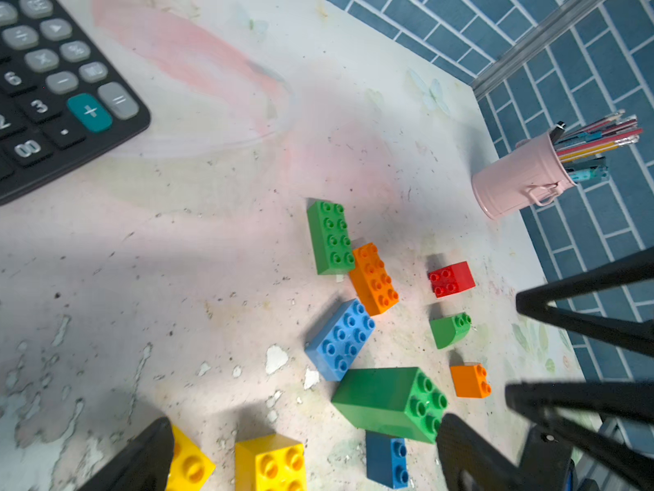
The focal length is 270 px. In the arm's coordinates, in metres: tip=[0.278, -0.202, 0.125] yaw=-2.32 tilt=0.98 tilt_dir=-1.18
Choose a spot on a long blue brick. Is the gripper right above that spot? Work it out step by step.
Long blue brick: pixel (332, 350)
Going straight down, the gripper lands at: (217, 402)
Offset right in the picture ≈ 0.080 m
Offset up in the picture ≈ 0.032 m
Picture right, in the arm's axes = (cos(yaw), sin(yaw)) = (cos(-2.32), sin(-2.32)) = (-0.681, -0.732)
Picture up, in the arm's axes = (-sin(yaw), cos(yaw)) = (0.732, -0.681)
Move = offset right · picture right + offset up · picture up = 0.080 · (-0.681, -0.732) + 0.032 · (0.732, -0.681) = (-0.031, -0.080) m
New position = tip + move = (0.278, -0.202) + (-0.031, -0.080) = (0.247, -0.282) m
Distance to move = √((-0.031)² + (-0.080)²) = 0.086 m
Lined up (within 0.02 m)? 0.086 ≥ 0.02, so no
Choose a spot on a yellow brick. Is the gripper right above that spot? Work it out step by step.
Yellow brick: pixel (269, 457)
Going straight down, the gripper lands at: (217, 402)
Offset right in the picture ≈ 0.023 m
Offset up in the picture ≈ -0.026 m
Picture right, in the arm's axes = (cos(yaw), sin(yaw)) = (cos(-2.32), sin(-2.32)) = (-0.681, -0.732)
Picture up, in the arm's axes = (-sin(yaw), cos(yaw)) = (0.732, -0.681)
Move = offset right · picture right + offset up · picture up = 0.023 · (-0.681, -0.732) + (-0.026) · (0.732, -0.681) = (-0.035, 0.001) m
New position = tip + move = (0.278, -0.202) + (-0.035, 0.001) = (0.243, -0.201) m
Distance to move = √((-0.035)² + 0.001²) = 0.035 m
Lined up (within 0.02 m)? 0.035 ≥ 0.02, so no
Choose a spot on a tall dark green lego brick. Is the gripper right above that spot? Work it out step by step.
Tall dark green lego brick: pixel (392, 401)
Going straight down, the gripper lands at: (217, 402)
Offset right in the picture ≈ 0.096 m
Offset up in the picture ≈ 0.000 m
Picture right, in the arm's axes = (cos(yaw), sin(yaw)) = (cos(-2.32), sin(-2.32)) = (-0.681, -0.732)
Picture up, in the arm's axes = (-sin(yaw), cos(yaw)) = (0.732, -0.681)
Move = offset right · picture right + offset up · picture up = 0.096 · (-0.681, -0.732) + 0.000 · (0.732, -0.681) = (-0.065, -0.070) m
New position = tip + move = (0.278, -0.202) + (-0.065, -0.070) = (0.213, -0.272) m
Distance to move = √((-0.065)² + (-0.070)²) = 0.096 m
Lined up (within 0.02 m)? 0.096 ≥ 0.02, so no
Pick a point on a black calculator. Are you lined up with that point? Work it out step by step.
Black calculator: pixel (30, 104)
Going straight down, the gripper lands at: (217, 402)
Offset right in the picture ≈ -0.133 m
Offset up in the picture ≈ 0.153 m
Picture right, in the arm's axes = (cos(yaw), sin(yaw)) = (cos(-2.32), sin(-2.32)) = (-0.681, -0.732)
Picture up, in the arm's axes = (-sin(yaw), cos(yaw)) = (0.732, -0.681)
Move = offset right · picture right + offset up · picture up = -0.133 · (-0.681, -0.732) + 0.153 · (0.732, -0.681) = (0.203, -0.007) m
New position = tip + move = (0.278, -0.202) + (0.203, -0.007) = (0.481, -0.209) m
Distance to move = √(0.203² + (-0.007)²) = 0.203 m
Lined up (within 0.02 m)? 0.203 ≥ 0.02, so no
